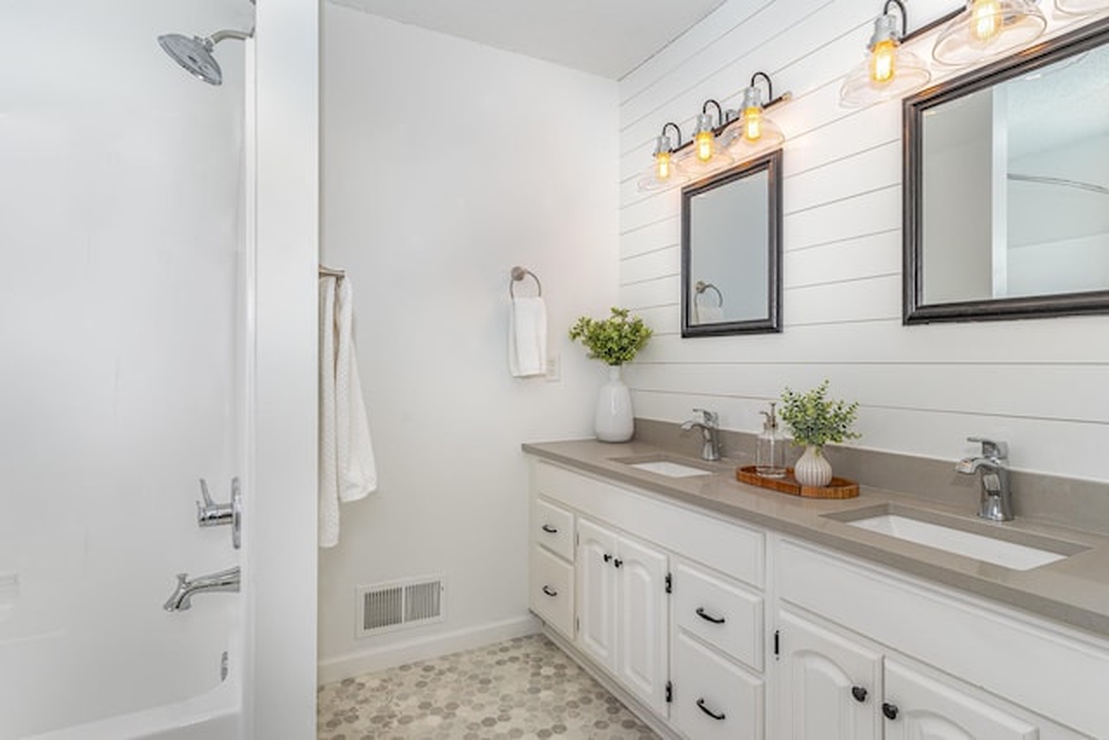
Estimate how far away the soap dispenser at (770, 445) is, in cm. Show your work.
Endpoints: (769, 402), (775, 479)
True size ≈ 24.8 cm
Size in pixels = √((775 - 769)² + (479 - 402)²) = 77 px
Focal length ≈ 590 px
Depth = focal length × true size / size in pixels = 590 × 24.8 / 77 = 190.0 cm
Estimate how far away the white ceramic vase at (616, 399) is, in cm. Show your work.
Endpoints: (614, 365), (614, 443)
True size ≈ 35.2 cm
Size in pixels = 443 - 365 = 78 px
Depth = focal length × true size / size in pixels = 590 × 35.2 / 78 = 266.3 cm
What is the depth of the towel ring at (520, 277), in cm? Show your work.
Endpoints: (508, 283), (541, 283)
True size ≈ 14.7 cm
Size in pixels = 541 - 508 = 33 px
Depth = focal length × true size / size in pixels = 590 × 14.7 / 33 = 262.8 cm
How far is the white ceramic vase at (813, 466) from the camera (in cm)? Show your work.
Endpoints: (813, 445), (813, 488)
True size ≈ 12.0 cm
Size in pixels = 488 - 445 = 43 px
Depth = focal length × true size / size in pixels = 590 × 12.0 / 43 = 164.7 cm
